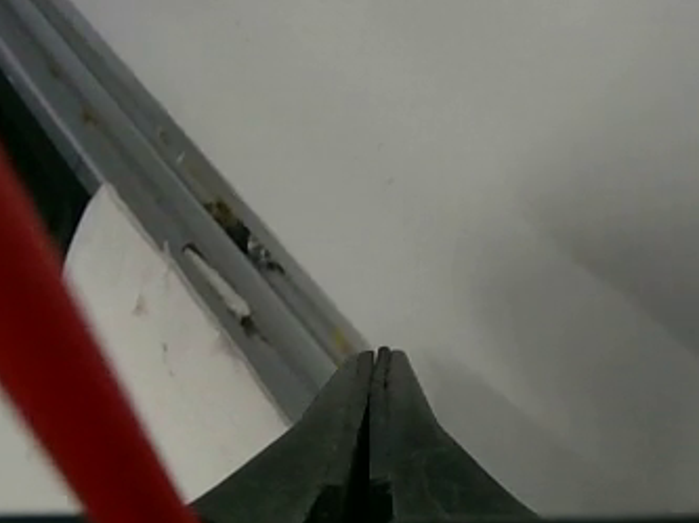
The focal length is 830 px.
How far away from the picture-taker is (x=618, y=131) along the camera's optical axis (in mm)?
152

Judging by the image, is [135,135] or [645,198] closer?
[645,198]

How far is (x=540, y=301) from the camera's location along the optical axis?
164 millimetres

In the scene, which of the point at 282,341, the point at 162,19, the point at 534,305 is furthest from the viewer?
the point at 162,19

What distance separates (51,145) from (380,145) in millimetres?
172

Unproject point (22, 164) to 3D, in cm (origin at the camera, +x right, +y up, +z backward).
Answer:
(-12.7, 3.8, -33.3)

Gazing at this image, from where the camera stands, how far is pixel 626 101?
152 mm

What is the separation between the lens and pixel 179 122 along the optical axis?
26.0 cm

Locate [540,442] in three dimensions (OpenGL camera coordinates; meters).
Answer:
(0.038, -0.036, -0.163)

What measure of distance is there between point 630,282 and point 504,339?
3.1 centimetres

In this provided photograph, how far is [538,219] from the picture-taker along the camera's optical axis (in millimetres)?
165

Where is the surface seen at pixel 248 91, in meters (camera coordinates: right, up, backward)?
(-0.028, 0.048, -0.236)

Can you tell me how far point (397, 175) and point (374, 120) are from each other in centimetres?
1.6

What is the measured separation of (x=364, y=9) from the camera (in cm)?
20.3

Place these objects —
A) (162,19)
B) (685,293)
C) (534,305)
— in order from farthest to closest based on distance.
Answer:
(162,19) > (534,305) > (685,293)

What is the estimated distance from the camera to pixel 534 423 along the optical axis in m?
0.164

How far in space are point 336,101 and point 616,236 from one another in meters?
0.085

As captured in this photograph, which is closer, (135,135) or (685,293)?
(685,293)

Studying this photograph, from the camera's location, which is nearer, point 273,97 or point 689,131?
point 689,131

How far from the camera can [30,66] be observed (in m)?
0.336

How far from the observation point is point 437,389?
7.18 inches

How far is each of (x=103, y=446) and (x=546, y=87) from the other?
0.448 feet

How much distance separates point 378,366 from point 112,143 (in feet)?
0.600
